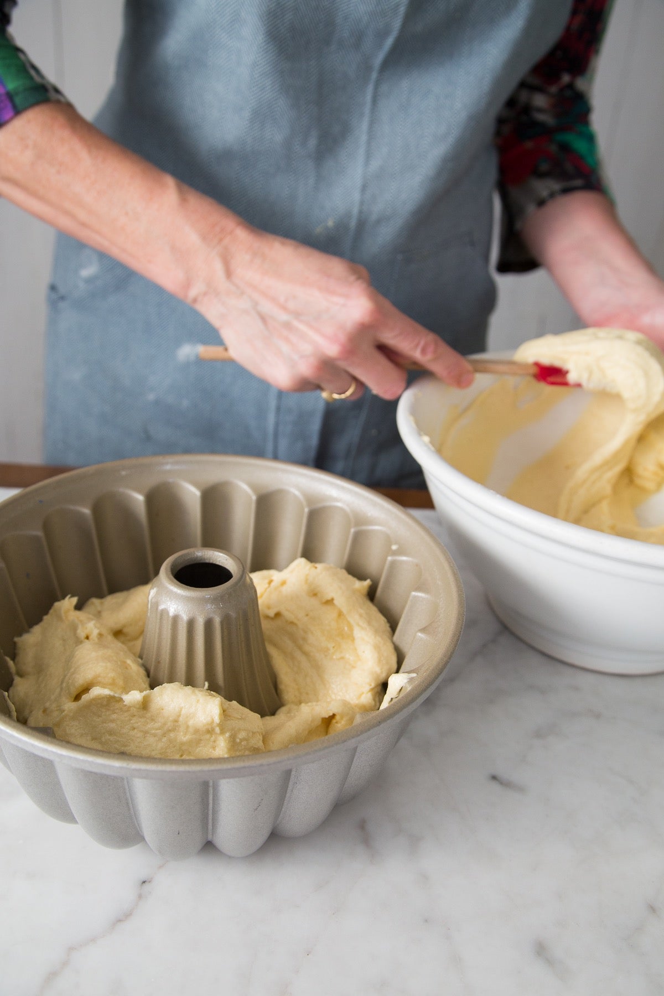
the red silicone spatula depth value (centimetres) ... 64.4
d(the red silicone spatula seen at column 473, row 361, the bundt pan center tube seen at column 208, row 631) (centimetres) ... 27.2
more distant of the point at column 98, row 434 / the bundt pan center tube seen at column 208, row 631 ... point at column 98, row 434
